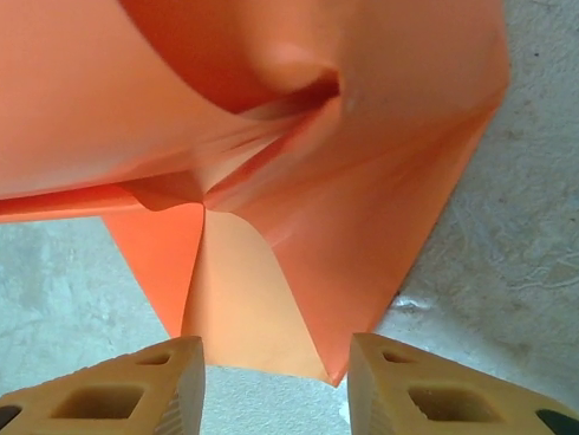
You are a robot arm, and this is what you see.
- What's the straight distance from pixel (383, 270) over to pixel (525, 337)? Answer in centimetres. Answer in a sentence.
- The vector from pixel (383, 270) to pixel (525, 337) has a length of 3.2cm.
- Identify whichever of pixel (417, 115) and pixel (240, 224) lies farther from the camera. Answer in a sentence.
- Depth comparison of pixel (417, 115) and pixel (240, 224): the farther is pixel (240, 224).
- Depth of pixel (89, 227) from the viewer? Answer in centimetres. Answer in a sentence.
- Pixel (89, 227) sits 17.7cm from the camera.
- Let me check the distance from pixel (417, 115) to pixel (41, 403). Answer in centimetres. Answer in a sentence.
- Going straight from pixel (417, 115) to pixel (41, 403) covers 7.7cm.
